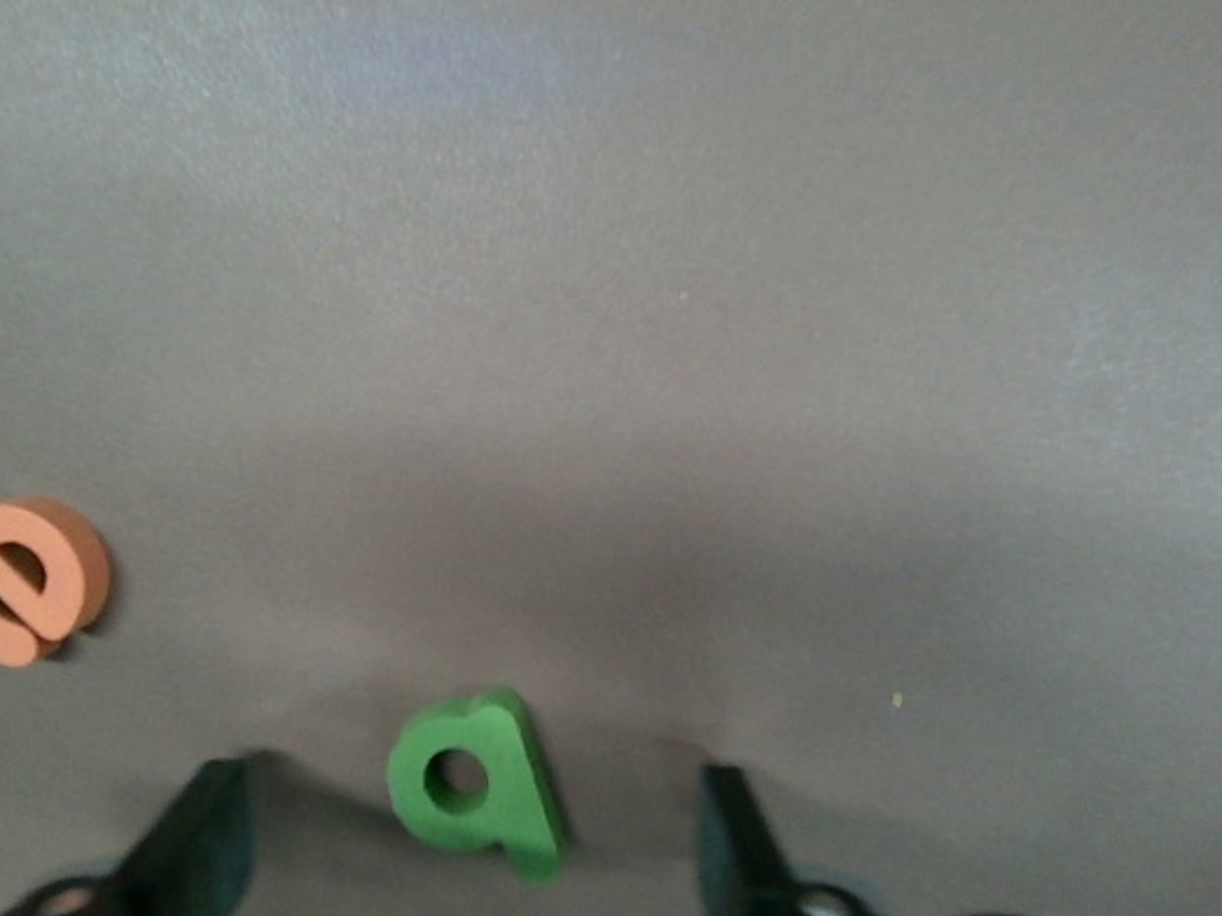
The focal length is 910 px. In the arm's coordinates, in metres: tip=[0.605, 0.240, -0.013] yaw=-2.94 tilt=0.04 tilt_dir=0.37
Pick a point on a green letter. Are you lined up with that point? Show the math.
Green letter: at (512, 816)
Where the gripper would land: (481, 800)
Offset right in the picture: about 0.007 m
Offset up in the picture: about 0.005 m
Picture right, in the arm's axes = (cos(yaw), sin(yaw)) = (cos(-2.94), sin(-2.94)) = (-0.980, -0.200)
Picture up, in the arm's axes = (-sin(yaw), cos(yaw)) = (0.200, -0.980)
Move = offset right * picture right + offset up * picture up = 0.007 * (-0.980, -0.200) + 0.005 * (0.200, -0.980) = (-0.006, -0.006) m
Target = tip + move = (0.605, 0.240) + (-0.006, -0.006) = (0.599, 0.234) m
Length of the move = sqrt((-0.006)^2 + (-0.006)^2) = 0.008 m
Lined up (within 0.02 m)? 0.008 < 0.02, so yes
